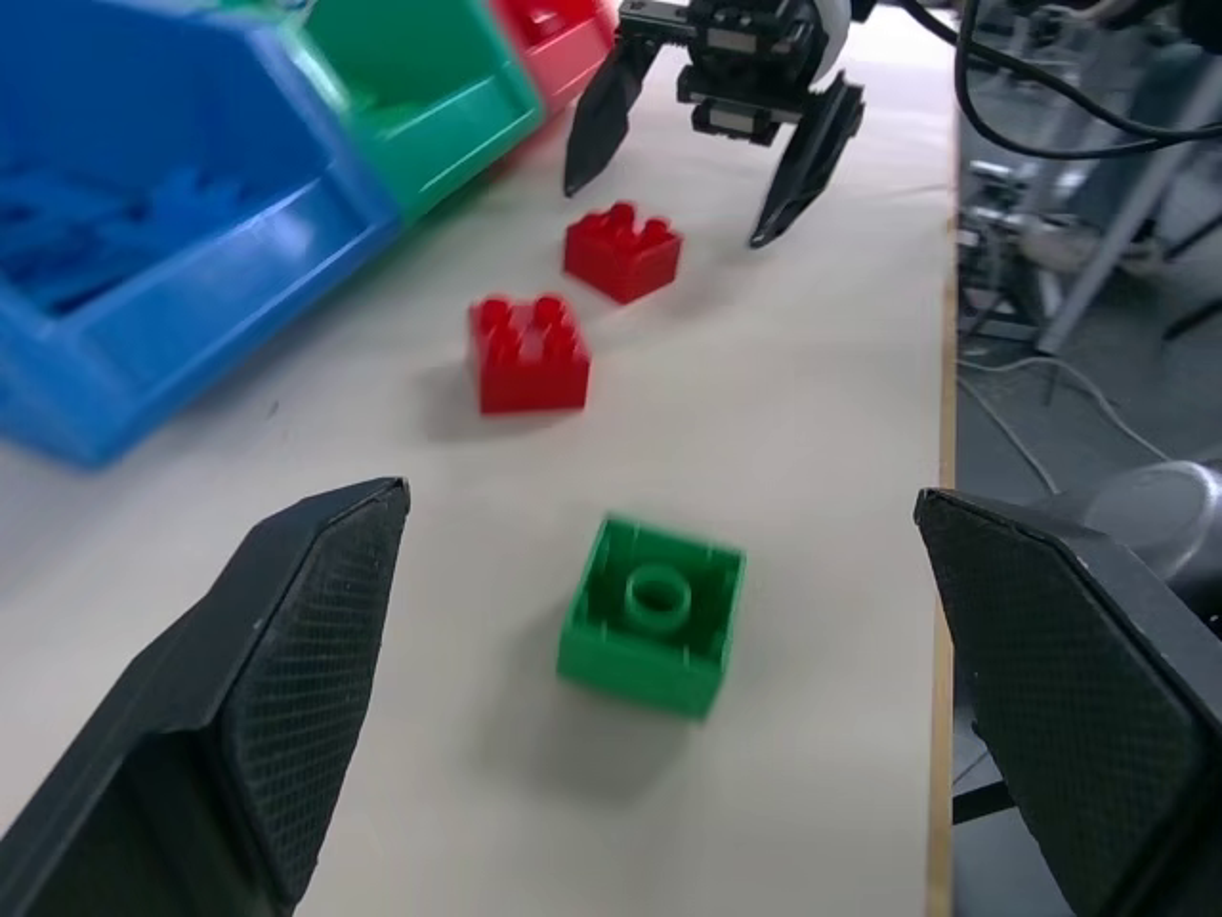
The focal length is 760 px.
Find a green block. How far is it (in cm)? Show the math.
Position in the image: (646, 635)
Edges: (629, 700), (677, 535)
Size in pixels = sqrt((677 - 629)^2 + (700 - 535)^2) = 172 px
True size ≈ 3.6 cm
Distance = focal length * true size / size in pixels = 760 * 3.6 / 172 = 15.9 cm
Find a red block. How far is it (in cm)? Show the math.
Position in the image: (621, 258)
Edges: (571, 226), (675, 278)
Size in pixels = sqrt((675 - 571)^2 + (278 - 226)^2) = 116 px
True size ≈ 4.2 cm
Distance = focal length * true size / size in pixels = 760 * 4.2 / 116 = 27.5 cm
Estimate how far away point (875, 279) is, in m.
0.292
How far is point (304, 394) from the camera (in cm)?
21.8
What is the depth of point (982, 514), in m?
0.088
